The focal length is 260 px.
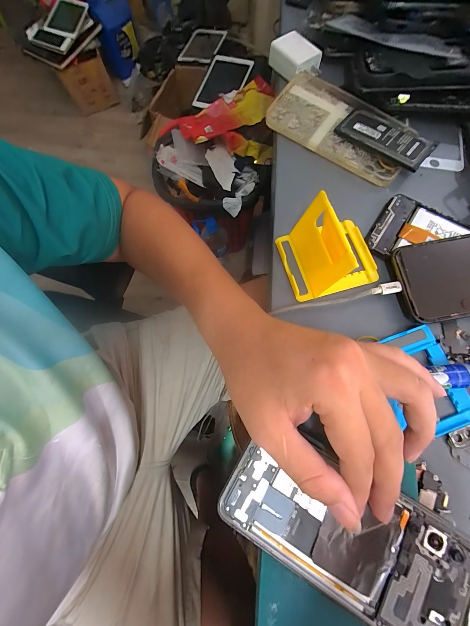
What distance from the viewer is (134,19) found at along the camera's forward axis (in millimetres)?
1529

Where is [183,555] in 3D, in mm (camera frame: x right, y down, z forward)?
(-81, 380, 401)

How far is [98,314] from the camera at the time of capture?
58.6 cm

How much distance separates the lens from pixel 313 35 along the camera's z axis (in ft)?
0.988

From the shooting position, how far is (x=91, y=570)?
354 millimetres

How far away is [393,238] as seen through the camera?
248mm

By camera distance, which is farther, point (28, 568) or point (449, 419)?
point (28, 568)

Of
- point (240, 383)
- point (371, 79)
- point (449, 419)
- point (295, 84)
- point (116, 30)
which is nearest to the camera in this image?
point (240, 383)

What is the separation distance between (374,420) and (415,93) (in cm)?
34.2

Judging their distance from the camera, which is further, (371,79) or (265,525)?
(371,79)

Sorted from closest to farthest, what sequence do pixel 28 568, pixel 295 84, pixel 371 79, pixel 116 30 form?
pixel 28 568
pixel 371 79
pixel 295 84
pixel 116 30

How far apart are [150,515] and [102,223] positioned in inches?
16.83

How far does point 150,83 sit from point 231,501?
1.775 metres

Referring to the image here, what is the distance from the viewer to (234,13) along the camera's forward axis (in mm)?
1307

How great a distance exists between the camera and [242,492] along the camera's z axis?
0.178 metres

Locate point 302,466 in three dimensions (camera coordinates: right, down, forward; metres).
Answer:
(0.039, 0.089, 0.148)

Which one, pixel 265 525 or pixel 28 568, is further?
pixel 28 568

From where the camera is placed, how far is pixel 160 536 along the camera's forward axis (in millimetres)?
389

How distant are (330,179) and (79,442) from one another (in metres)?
0.409

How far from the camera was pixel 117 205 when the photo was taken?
0.294 meters

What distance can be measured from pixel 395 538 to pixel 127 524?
1.255 feet

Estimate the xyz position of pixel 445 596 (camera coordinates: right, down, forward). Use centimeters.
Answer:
(13.1, 17.7, 16.0)

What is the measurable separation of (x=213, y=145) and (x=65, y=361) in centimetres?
67.6
